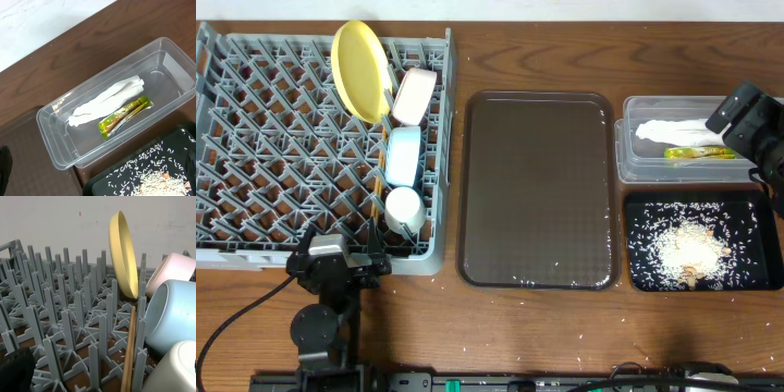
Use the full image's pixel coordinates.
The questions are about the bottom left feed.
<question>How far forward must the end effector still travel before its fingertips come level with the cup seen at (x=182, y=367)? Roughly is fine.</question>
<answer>4 cm.</answer>
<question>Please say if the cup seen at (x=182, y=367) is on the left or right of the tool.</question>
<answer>Right.</answer>
